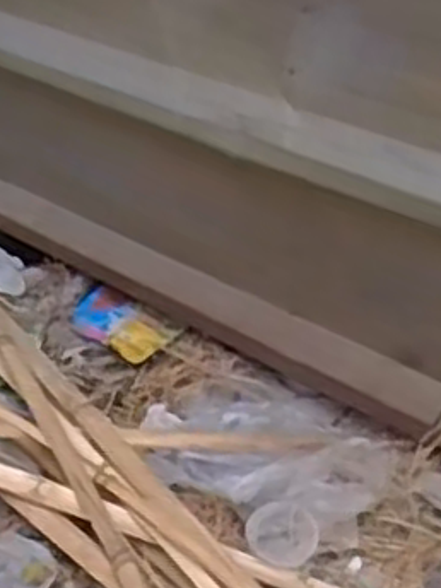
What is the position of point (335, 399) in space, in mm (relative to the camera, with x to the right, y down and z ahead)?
(130, 120, 1229)

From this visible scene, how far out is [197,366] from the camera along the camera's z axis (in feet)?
4.17

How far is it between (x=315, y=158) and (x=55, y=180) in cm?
45.5

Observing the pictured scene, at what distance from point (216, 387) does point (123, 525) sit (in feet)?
0.86

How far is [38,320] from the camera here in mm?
1351

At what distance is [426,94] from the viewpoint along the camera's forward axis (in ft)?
3.17

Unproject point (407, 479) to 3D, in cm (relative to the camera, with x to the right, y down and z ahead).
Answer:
(19.3, 19.3, 112.2)

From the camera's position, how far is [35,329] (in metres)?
1.34

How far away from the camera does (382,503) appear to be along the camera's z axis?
1106 millimetres

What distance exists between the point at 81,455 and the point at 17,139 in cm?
50.8

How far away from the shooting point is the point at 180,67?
112.5 cm

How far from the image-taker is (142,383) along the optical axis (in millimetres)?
1263

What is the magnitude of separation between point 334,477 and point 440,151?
0.34 m

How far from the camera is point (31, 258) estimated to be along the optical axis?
1.47 metres

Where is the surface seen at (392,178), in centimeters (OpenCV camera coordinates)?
(16.0, -10.8, 102.6)

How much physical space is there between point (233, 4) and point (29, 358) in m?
0.43

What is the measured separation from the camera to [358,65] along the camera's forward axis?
99.7 cm

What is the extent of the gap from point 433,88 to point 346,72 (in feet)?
0.30
